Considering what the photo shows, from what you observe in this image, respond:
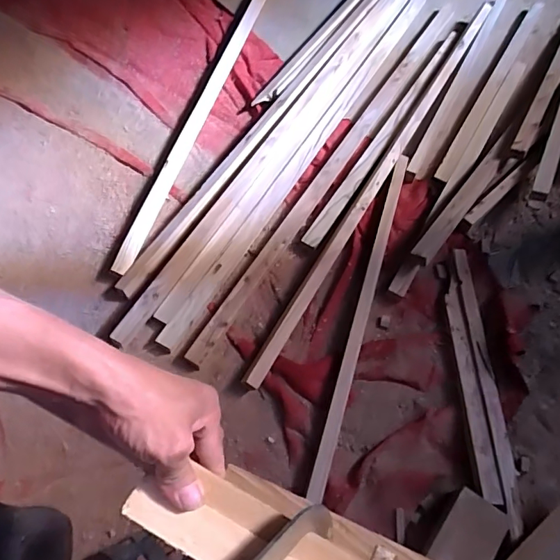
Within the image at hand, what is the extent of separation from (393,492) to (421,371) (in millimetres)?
329

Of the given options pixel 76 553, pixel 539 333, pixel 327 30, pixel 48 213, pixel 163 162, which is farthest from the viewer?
pixel 327 30

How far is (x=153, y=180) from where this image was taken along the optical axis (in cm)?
167.3

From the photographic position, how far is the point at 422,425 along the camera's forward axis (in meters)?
1.277

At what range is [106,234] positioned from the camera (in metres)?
1.558

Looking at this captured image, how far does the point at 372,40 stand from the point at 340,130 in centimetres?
49.2

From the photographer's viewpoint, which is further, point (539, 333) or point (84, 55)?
point (84, 55)

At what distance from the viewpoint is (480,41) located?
2054mm

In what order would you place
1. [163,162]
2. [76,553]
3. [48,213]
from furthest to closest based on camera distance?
[163,162] → [48,213] → [76,553]

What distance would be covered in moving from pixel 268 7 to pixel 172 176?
1.423m

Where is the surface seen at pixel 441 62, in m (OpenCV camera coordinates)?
(0.659, -0.885, 1.992)

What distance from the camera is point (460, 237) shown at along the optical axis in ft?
5.229

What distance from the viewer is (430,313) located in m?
1.478

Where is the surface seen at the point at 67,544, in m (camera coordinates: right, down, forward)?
(-0.335, 0.416, 0.769)

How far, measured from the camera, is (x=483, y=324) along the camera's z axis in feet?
4.508

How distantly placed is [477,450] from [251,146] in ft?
3.818

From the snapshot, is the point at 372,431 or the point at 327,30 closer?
the point at 372,431

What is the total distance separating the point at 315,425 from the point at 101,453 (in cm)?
55.0

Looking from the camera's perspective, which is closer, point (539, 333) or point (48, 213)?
point (539, 333)

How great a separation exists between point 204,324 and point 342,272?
0.448 metres

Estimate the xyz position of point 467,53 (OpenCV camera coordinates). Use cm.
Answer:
(76.8, -92.7, 199.8)

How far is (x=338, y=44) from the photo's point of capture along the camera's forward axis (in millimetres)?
2000

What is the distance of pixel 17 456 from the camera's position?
4.234 feet
